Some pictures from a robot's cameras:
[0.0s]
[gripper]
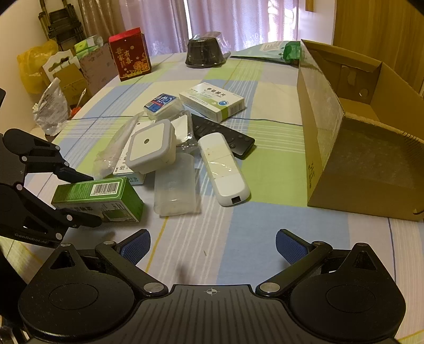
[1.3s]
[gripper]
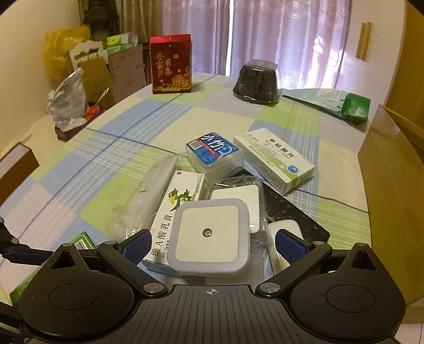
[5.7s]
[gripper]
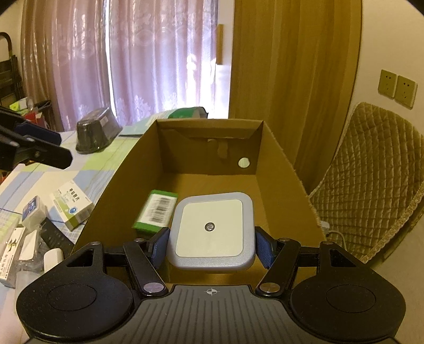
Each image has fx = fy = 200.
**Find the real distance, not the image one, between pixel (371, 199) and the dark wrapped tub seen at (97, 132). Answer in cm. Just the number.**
84.7

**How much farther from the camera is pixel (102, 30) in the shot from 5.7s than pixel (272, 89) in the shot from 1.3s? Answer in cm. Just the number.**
51.3

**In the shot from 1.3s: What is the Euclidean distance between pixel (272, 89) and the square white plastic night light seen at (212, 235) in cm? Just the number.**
43.9

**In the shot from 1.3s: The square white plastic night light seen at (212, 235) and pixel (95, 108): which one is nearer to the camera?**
square white plastic night light seen at (212, 235)

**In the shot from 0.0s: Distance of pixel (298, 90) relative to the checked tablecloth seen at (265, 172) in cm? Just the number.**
24.2

